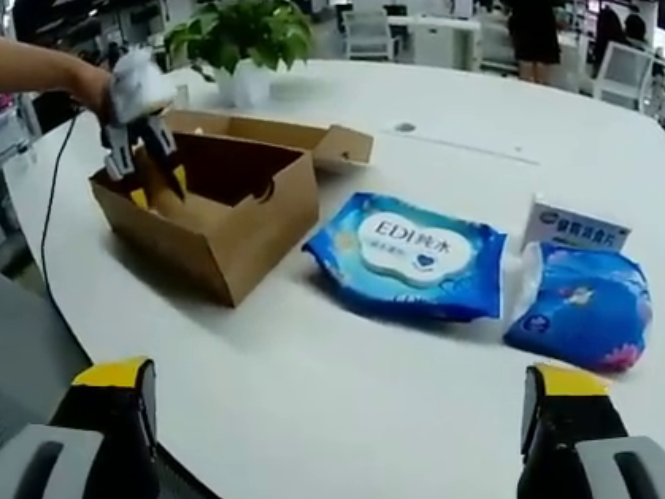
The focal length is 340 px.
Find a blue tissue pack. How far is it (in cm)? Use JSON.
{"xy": [402, 261], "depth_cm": 29.2}
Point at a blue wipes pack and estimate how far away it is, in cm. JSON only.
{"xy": [584, 313], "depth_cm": 20.2}
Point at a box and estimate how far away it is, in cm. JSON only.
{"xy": [249, 207], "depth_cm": 29.0}
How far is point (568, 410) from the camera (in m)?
0.063
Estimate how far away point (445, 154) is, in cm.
51.8
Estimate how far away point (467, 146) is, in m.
0.538
